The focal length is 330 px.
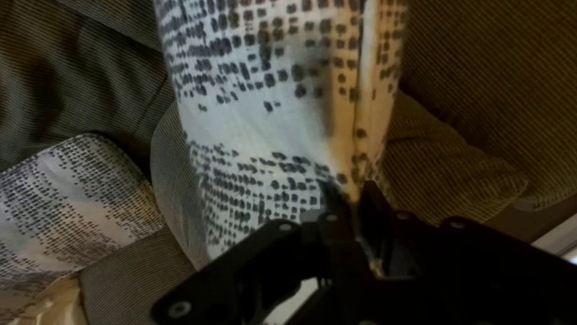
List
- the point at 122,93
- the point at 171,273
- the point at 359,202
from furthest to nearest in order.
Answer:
1. the point at 171,273
2. the point at 122,93
3. the point at 359,202

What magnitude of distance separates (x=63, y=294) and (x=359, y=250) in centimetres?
90.9

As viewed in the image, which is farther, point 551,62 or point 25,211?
point 25,211

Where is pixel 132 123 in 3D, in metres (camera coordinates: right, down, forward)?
(-0.291, -0.075, 0.612)

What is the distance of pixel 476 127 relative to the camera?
0.416m

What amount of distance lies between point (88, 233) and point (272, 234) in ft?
2.264

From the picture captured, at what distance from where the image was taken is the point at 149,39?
0.517 m

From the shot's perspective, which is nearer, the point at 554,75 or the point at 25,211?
the point at 554,75

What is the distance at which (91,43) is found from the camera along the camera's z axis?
20.01 inches

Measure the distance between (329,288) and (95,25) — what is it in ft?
1.833

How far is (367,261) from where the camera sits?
0.309 ft

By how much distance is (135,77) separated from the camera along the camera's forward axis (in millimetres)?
561

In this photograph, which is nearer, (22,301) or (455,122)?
(455,122)

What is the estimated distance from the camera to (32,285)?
696 millimetres

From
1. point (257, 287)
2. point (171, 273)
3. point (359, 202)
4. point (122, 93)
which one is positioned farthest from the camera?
point (171, 273)

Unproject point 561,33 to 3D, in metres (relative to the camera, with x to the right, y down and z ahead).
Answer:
(0.294, -0.142, 0.359)

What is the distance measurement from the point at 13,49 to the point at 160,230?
404 millimetres

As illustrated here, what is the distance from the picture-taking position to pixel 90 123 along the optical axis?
58.5cm

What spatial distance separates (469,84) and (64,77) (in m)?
0.592

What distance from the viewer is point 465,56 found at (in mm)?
409

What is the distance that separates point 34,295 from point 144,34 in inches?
24.68

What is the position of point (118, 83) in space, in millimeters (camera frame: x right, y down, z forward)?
(-289, -136, 558)

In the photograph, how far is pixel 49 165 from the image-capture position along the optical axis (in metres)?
0.589
